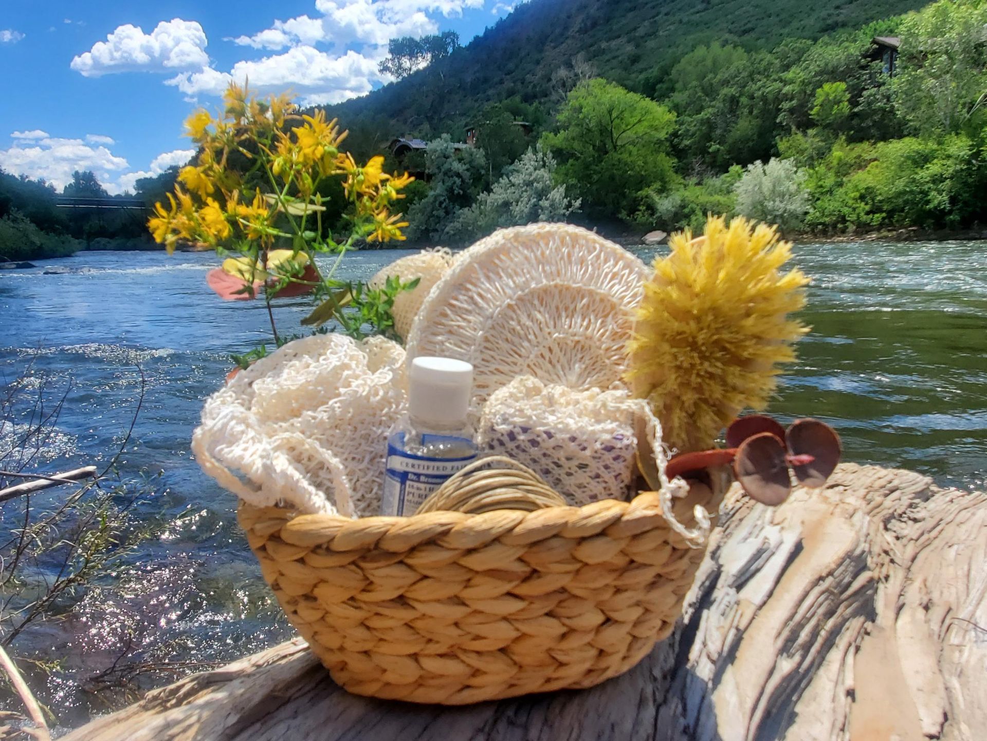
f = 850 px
Of the woven wicker basket and the sisal soap saver bag at (567,437), the camera is farther from the sisal soap saver bag.
Of the point at (535,554) and the point at (355,306), the one nearer the lens is the point at (535,554).
The distance between the lens and the plastic bottle with white cap is 36.9 centimeters.
In camera coordinates, the point at (568,294) has a depth of 42.3 centimeters.
In camera coordinates, the point at (620,584) has a depth of 32.3 centimeters.
